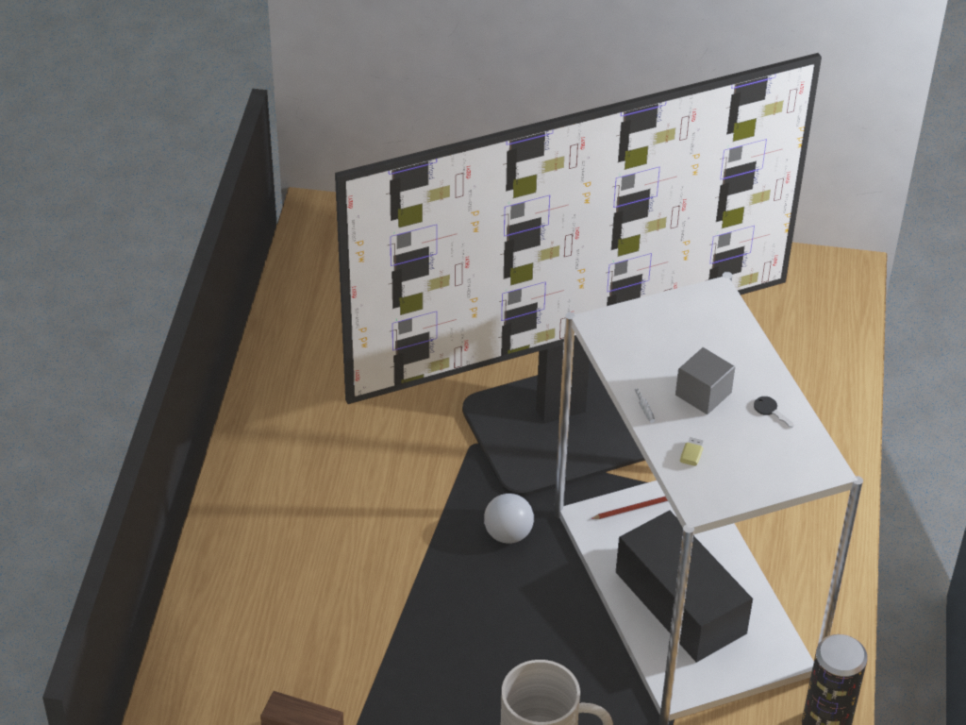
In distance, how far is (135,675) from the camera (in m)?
2.496

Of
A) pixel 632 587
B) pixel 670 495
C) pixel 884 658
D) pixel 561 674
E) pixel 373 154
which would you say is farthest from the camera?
pixel 884 658

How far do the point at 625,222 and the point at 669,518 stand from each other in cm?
33.5

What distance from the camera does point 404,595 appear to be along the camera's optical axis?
2.474 meters

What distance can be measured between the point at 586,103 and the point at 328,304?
414mm

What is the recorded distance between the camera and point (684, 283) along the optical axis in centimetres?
254.4

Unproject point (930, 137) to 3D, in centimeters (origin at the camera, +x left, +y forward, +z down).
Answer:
(-84.5, 414.2, -42.5)

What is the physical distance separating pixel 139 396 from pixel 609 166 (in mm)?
1501

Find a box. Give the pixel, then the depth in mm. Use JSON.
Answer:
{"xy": [707, 592], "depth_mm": 2385}

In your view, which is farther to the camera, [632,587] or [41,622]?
[41,622]

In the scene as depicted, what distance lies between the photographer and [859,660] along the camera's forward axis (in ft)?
7.404

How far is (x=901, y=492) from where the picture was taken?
11.602 feet

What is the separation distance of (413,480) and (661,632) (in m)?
0.360

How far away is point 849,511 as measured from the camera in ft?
7.203

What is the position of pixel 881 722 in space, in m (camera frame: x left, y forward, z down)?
(-0.587, 3.230, 0.530)

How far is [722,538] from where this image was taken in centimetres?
252.1

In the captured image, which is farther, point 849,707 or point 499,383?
point 499,383

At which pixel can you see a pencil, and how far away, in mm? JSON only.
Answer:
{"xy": [630, 508], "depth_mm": 2542}

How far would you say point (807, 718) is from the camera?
2.330 meters
